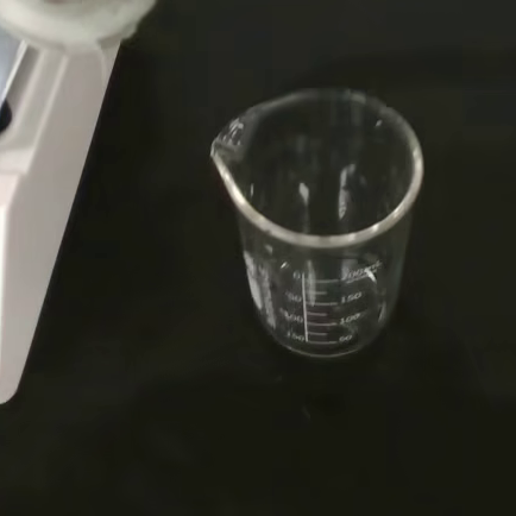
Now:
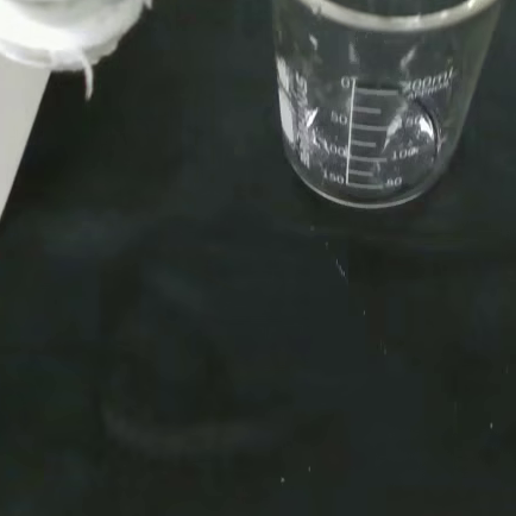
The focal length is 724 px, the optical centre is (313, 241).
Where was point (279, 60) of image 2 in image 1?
[246, 252]
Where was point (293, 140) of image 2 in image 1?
[261, 307]
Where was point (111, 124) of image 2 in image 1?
[109, 295]
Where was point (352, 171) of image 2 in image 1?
[310, 333]
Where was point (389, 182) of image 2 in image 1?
[341, 338]
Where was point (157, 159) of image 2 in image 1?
[148, 324]
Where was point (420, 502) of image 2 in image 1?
out of view
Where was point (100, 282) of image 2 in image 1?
[102, 436]
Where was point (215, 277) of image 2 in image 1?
[199, 426]
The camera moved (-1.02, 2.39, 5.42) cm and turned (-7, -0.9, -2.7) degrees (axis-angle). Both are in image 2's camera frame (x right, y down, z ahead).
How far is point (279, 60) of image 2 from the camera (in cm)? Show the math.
Same point in image 1: (246, 252)
Lens distortion: small
Corrected for the turn = (246, 252) rotated by (7, 0.9, 2.7) degrees = (259, 160)
Disparity in y = 160 - 60 = 100 px
Pixels from centre = 160 - 241 = -81 px
Depth = (focal length * move down - pixels from centre * move ahead) / disparity = (724 * 2.39 - (-81) * 5.42) / 100 = (1730.36 - (-439.02)) / 100 = 2169.38 / 100 = 21.7 cm
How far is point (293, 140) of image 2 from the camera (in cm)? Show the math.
Same point in image 1: (261, 307)
Lens distortion: small
Corrected for the turn = (261, 307) rotated by (7, 0.9, 2.7) degrees = (272, 216)
Disparity in y = 216 - 140 = 76 px
Pixels from centre = 216 - 241 = -25 px
Depth = (focal length * move down - pixels from centre * move ahead) / disparity = (724 * 2.39 - (-25) * 5.42) / 76 = (1730.36 - (-135.5)) / 76 = 1865.86 / 76 = 24.6 cm
